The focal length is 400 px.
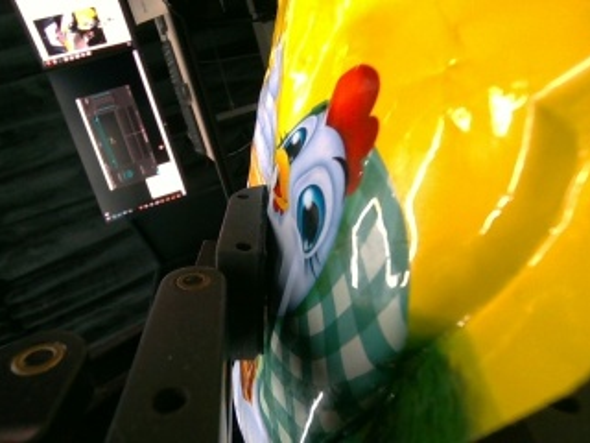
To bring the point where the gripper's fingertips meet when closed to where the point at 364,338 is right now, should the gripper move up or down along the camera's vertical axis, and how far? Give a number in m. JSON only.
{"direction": "down", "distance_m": 0.018}

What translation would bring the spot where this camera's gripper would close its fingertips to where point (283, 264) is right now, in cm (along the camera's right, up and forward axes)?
(-1.0, -0.8, -2.1)

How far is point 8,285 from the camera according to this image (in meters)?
2.176

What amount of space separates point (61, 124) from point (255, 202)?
2310mm

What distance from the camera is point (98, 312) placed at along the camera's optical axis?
2.319 meters

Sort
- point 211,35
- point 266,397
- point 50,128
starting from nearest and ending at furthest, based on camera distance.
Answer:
point 266,397, point 211,35, point 50,128

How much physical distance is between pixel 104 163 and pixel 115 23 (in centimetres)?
56.8

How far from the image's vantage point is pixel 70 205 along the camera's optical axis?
84.44 inches

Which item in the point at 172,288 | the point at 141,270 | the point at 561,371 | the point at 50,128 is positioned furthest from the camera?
the point at 141,270

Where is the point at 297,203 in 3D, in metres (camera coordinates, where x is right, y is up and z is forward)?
(0.001, 0.004, 0.086)

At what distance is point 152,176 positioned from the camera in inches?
69.31

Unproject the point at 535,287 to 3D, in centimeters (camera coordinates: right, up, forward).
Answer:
(3.1, -0.9, 5.3)

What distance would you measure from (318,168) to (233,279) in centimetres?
3.3

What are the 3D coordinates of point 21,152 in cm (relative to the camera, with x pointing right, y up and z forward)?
(-142.1, 35.9, 203.1)

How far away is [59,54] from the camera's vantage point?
61.10 inches

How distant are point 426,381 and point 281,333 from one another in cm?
3.7

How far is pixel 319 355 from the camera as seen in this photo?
0.078 m

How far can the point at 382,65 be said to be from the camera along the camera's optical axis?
0.218 ft

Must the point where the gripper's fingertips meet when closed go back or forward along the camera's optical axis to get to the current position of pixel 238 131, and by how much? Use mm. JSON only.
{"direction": "forward", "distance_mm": 1757}

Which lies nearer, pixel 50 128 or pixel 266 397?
pixel 266 397

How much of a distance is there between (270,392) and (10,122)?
2439 millimetres

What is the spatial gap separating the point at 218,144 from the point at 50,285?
1599 millimetres

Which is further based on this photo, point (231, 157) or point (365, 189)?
point (231, 157)

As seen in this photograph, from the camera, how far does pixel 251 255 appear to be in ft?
0.304

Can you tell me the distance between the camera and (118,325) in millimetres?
2360

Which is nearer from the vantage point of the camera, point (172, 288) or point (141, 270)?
point (172, 288)

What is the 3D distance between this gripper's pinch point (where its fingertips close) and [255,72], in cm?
192.4
